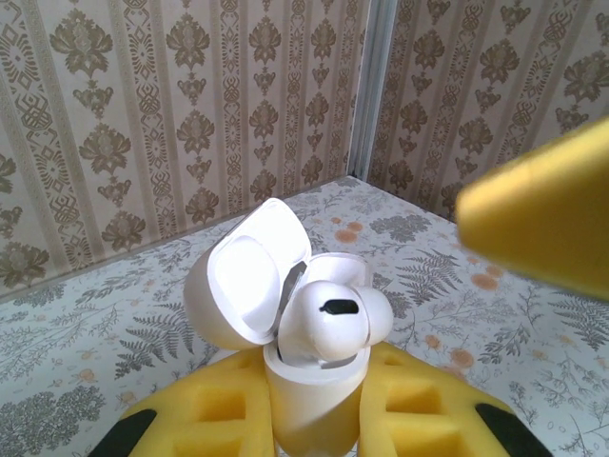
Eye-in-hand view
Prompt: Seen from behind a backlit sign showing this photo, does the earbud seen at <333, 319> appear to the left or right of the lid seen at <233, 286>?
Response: left

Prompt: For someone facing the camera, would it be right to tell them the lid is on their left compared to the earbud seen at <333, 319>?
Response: no

